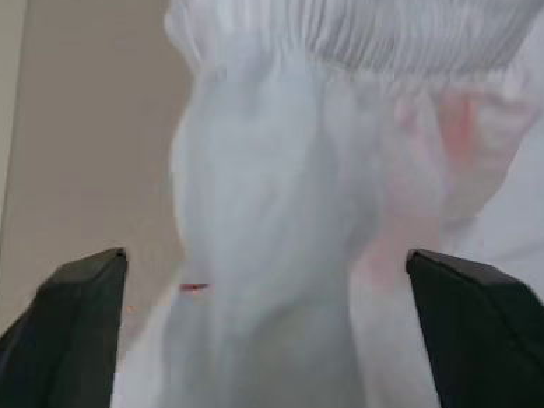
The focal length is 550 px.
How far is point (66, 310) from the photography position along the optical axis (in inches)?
2.78

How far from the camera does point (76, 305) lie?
0.235 feet

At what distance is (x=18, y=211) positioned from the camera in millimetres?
326

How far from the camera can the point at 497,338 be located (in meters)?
0.08

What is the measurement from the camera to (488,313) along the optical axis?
3.11 inches

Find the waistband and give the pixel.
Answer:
[355,9]

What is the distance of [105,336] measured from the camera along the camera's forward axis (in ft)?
0.27

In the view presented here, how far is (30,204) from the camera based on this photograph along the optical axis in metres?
0.33
